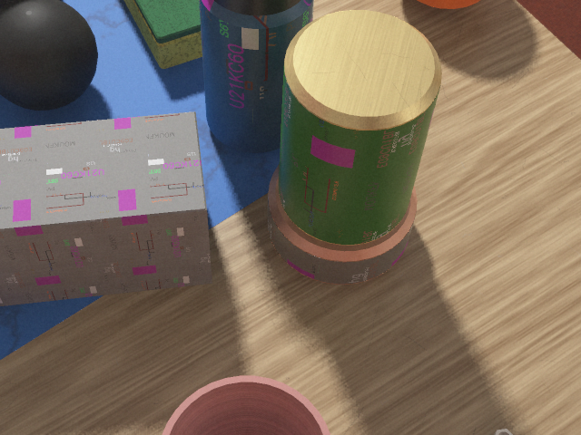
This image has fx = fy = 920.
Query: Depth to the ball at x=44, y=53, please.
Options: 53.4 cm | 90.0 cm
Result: 53.4 cm
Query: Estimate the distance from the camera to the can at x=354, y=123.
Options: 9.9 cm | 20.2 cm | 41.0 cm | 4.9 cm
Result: 41.0 cm
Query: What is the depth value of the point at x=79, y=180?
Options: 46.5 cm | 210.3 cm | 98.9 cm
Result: 46.5 cm
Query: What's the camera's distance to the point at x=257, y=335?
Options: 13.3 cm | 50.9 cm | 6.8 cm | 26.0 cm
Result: 50.9 cm
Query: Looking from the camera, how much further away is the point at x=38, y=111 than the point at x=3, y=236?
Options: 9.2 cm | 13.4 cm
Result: 13.4 cm
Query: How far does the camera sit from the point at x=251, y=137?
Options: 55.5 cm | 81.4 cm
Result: 55.5 cm
